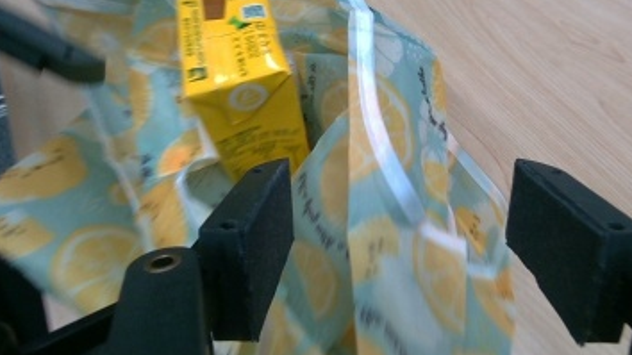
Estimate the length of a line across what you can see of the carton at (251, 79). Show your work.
Physical size ≈ 3.9 cm
Edge pixels: (185, 95), (291, 71)
Size in pixels = √((291 - 185)² + (95 - 71)²) = 109 px
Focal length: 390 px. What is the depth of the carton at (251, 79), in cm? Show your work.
Depth = focal length · physical size / size in pixels = 390 · 3.9 / 109 = 14.0 cm
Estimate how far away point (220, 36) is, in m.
0.156
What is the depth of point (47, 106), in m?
0.275
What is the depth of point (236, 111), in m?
0.155
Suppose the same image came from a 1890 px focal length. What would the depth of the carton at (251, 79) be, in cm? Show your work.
Depth = focal length · physical size / size in pixels = 1890 · 3.9 / 109 = 67.6 cm
